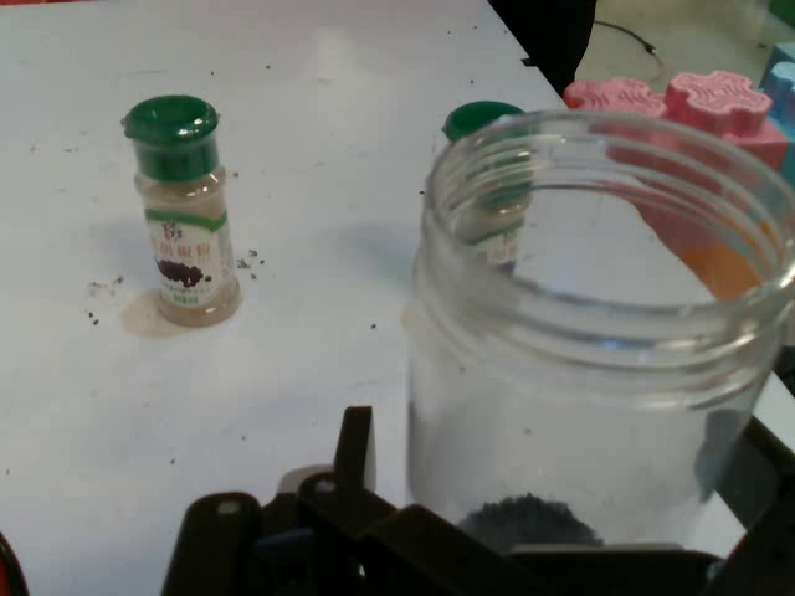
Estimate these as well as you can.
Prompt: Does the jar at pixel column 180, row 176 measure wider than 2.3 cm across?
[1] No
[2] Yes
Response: 2

